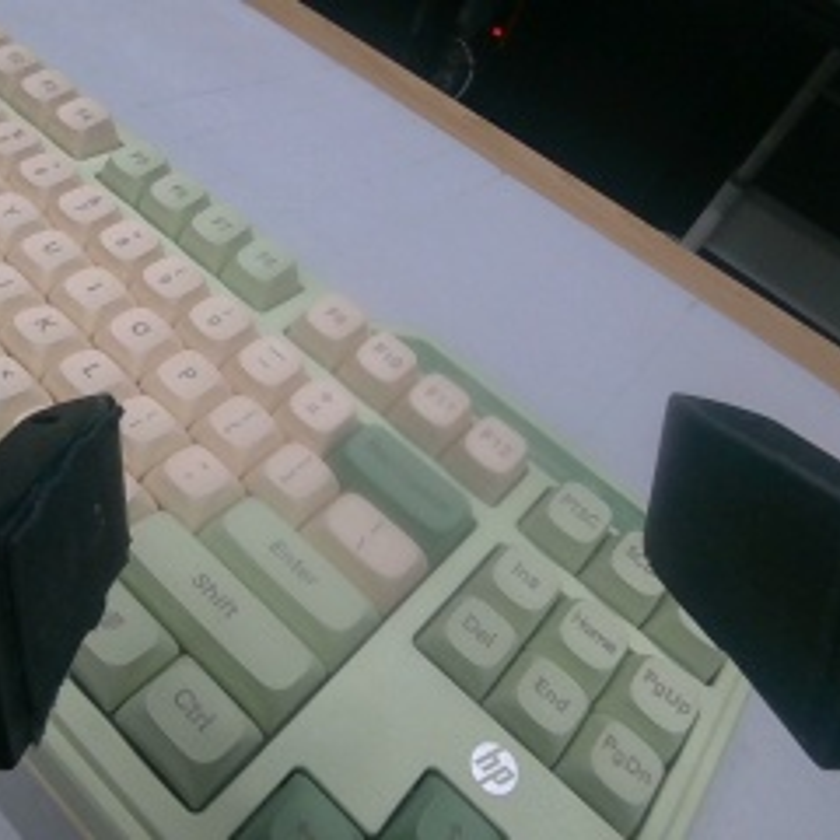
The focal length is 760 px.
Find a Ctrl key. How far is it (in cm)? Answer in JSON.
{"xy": [183, 722], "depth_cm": 13.5}
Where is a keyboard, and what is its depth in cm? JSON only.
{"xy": [393, 656], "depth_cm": 16.1}
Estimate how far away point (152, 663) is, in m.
0.142
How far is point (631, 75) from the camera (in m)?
1.515
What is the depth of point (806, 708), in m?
0.074
